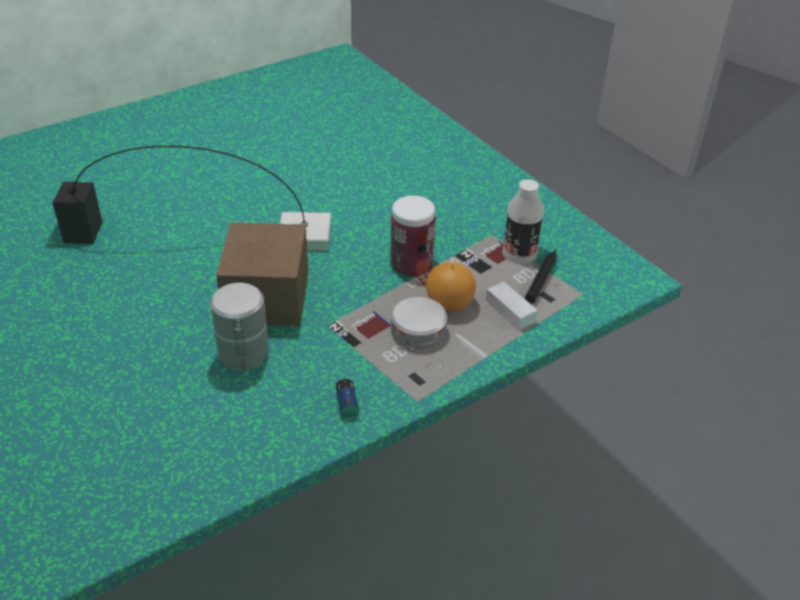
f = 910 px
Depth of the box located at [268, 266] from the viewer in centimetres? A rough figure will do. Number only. 135
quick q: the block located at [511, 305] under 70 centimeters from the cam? no
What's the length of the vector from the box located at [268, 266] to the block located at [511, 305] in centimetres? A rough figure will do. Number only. 37
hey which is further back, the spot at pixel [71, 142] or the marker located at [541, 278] spot at pixel [71, 142]
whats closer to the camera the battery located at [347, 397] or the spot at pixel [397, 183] battery located at [347, 397]
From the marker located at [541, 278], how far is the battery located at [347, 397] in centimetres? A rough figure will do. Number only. 40
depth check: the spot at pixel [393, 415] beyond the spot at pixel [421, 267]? no
